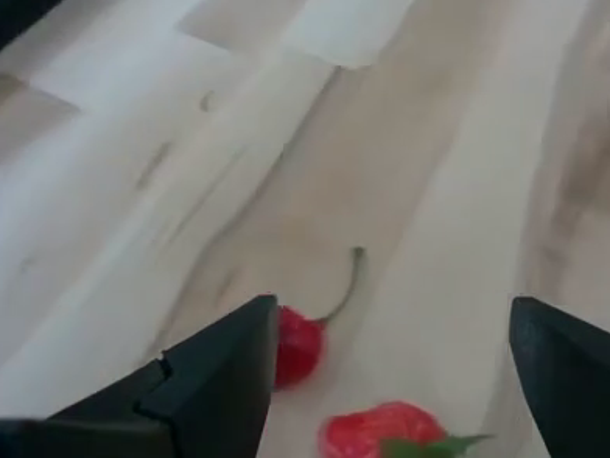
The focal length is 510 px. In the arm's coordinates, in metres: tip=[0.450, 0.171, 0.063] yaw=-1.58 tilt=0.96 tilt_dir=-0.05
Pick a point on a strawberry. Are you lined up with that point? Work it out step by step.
Strawberry: at (388, 449)
Going straight down, the gripper lands at: (377, 386)
Gap right in the image ≈ 0.000 m
Gap up in the image ≈ -0.022 m
Image right, in the arm's axes = (cos(yaw), sin(yaw)) = (cos(-1.58), sin(-1.58)) = (-0.009, -1.000)
Image up, in the arm's axes = (-sin(yaw), cos(yaw)) = (1.000, -0.009)
Move = gap right × image right + gap up × image up = 0.000 × (-0.009, -1.000) + (-0.022) × (1.000, -0.009) = (-0.022, 0.000) m
New position = tip + move = (0.450, 0.171) + (-0.022, 0.000) = (0.428, 0.171) m
Length of the move = √((-0.022)² + 0.000²) = 0.022 m
Lined up (within 0.02 m)? 0.022 ≥ 0.02, so no
